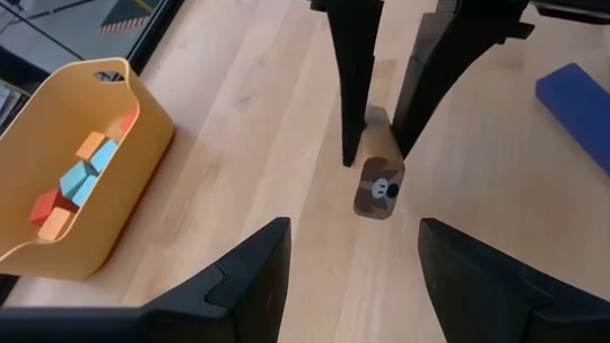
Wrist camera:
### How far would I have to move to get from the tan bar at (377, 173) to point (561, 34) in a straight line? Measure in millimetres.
219 millimetres

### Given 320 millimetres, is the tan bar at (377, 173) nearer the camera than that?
yep

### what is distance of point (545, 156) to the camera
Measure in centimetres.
21.3 centimetres

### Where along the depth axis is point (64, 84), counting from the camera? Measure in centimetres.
39.8 centimetres

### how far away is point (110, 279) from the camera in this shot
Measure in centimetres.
32.2 centimetres

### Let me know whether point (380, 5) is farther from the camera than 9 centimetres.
yep

